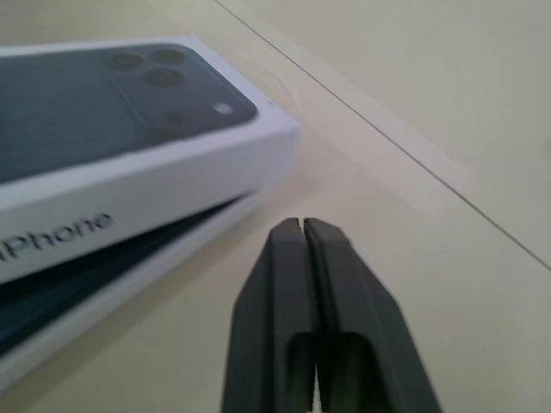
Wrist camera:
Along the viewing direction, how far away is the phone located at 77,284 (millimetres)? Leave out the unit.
106
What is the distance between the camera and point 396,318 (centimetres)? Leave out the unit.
6.4
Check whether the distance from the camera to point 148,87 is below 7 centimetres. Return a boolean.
False
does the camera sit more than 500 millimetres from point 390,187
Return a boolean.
False
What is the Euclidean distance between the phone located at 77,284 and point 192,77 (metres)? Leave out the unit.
0.093
